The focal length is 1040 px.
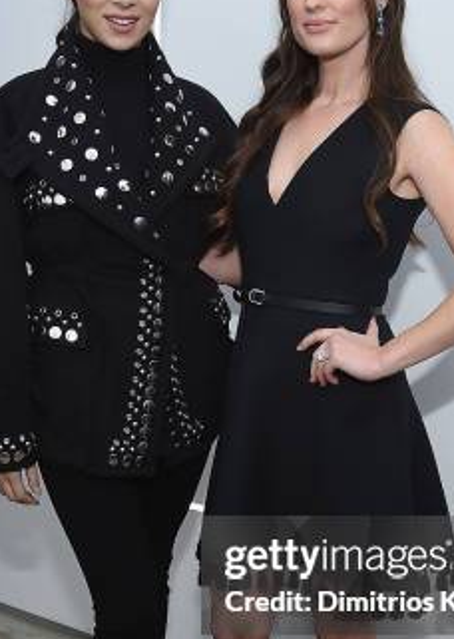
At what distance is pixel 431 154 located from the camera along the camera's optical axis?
60.9 inches

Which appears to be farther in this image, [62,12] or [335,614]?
[62,12]

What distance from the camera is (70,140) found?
158 cm

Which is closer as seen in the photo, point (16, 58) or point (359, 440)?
point (359, 440)

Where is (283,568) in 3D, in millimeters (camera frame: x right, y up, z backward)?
(97, -425, -1751)

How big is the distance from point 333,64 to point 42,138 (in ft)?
1.58

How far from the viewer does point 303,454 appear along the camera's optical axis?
1647 millimetres

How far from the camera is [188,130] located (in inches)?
66.8

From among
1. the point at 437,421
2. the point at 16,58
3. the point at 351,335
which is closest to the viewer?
the point at 351,335

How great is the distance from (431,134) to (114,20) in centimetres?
50

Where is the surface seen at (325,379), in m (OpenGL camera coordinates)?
(0.15, -0.09, -1.61)

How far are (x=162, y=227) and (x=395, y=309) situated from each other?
0.70 metres

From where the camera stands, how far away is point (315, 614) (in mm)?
1768

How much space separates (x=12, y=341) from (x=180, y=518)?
478 mm

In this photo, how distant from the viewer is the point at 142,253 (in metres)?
1.62

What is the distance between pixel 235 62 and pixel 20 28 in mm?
630

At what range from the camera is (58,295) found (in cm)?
162

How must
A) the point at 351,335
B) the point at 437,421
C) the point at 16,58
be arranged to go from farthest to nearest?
the point at 16,58 → the point at 437,421 → the point at 351,335

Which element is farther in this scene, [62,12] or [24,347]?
[62,12]

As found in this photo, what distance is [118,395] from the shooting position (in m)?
1.62

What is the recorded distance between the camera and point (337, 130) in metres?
1.62

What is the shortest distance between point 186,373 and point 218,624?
0.47 metres

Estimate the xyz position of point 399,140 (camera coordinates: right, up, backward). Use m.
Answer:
(0.26, 0.27, -1.57)
